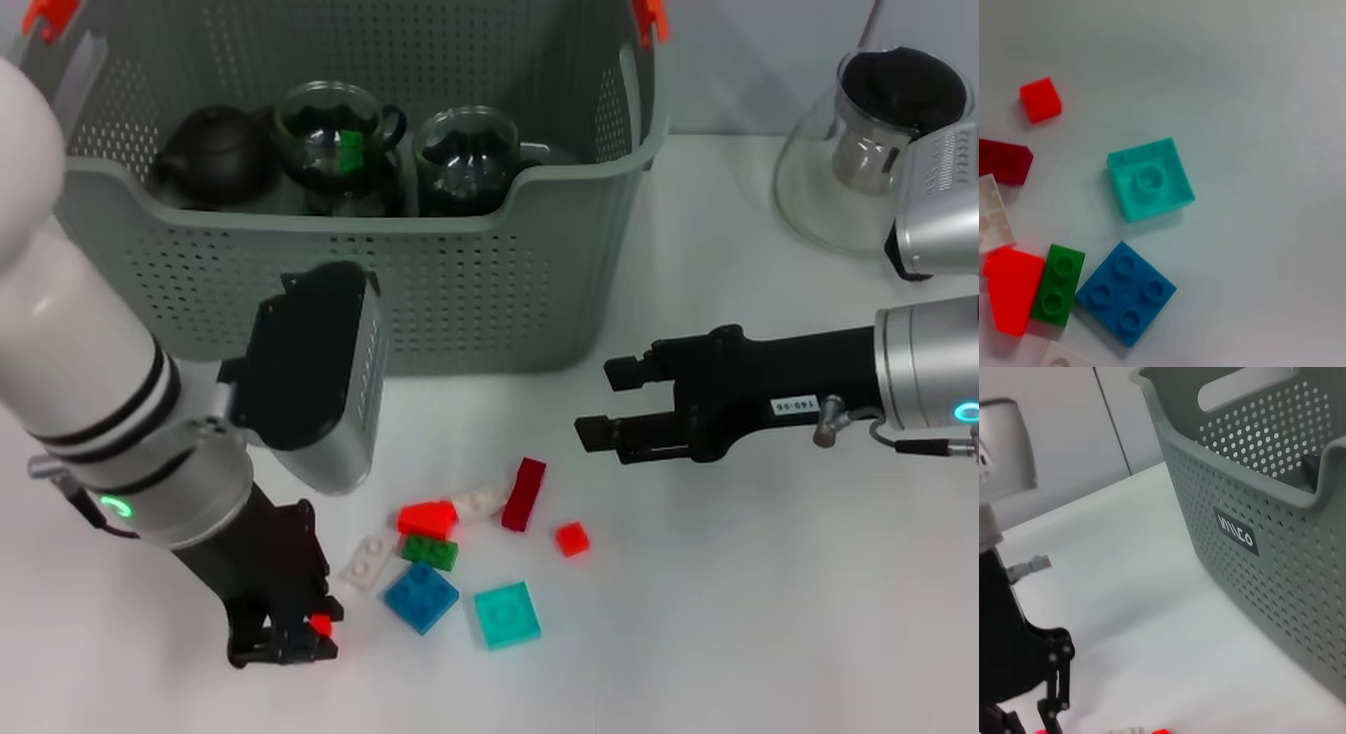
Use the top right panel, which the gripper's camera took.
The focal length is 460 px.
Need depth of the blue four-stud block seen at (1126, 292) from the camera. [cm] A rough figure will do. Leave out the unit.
19

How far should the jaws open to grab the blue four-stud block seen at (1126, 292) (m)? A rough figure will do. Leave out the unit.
0.03

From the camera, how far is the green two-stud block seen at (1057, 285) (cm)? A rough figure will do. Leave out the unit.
19

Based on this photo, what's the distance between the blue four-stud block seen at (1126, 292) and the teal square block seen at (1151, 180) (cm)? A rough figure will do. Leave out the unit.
5

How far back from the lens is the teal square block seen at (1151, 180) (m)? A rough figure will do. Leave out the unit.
0.21

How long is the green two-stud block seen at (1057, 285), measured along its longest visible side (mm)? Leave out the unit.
31

